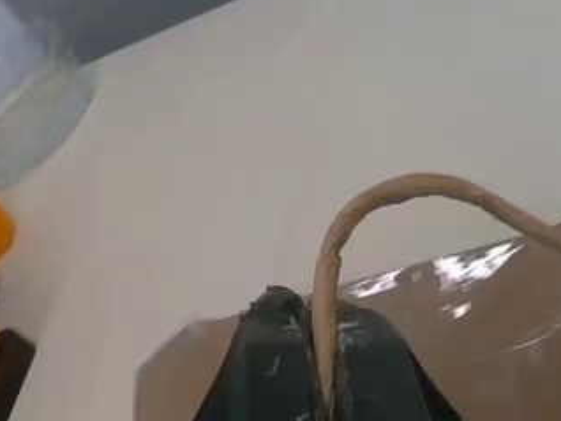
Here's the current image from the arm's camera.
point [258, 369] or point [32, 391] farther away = point [32, 391]
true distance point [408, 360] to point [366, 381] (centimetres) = 0.7
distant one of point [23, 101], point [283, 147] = point [23, 101]
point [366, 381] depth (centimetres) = 7.1
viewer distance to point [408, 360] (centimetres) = 7.5
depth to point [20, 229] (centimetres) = 51.4
